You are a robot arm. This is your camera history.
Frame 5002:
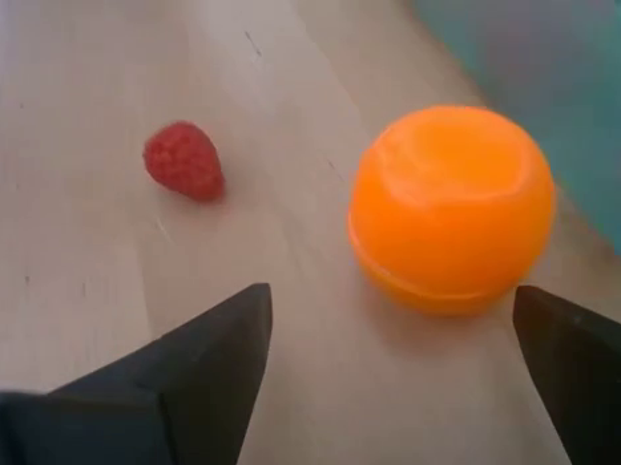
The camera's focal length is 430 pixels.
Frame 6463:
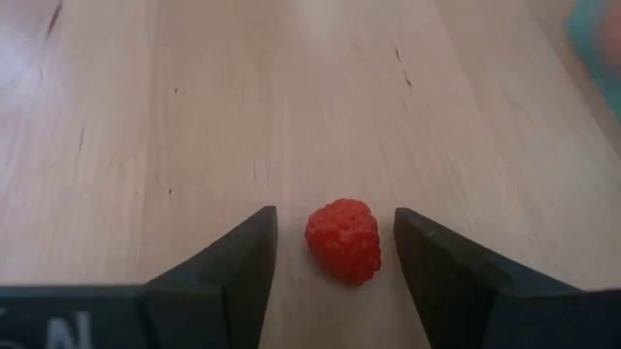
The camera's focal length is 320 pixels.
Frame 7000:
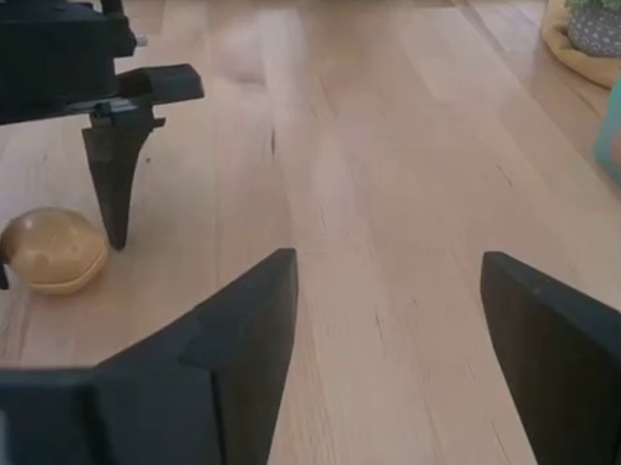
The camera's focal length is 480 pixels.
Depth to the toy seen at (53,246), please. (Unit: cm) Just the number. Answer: 23.9
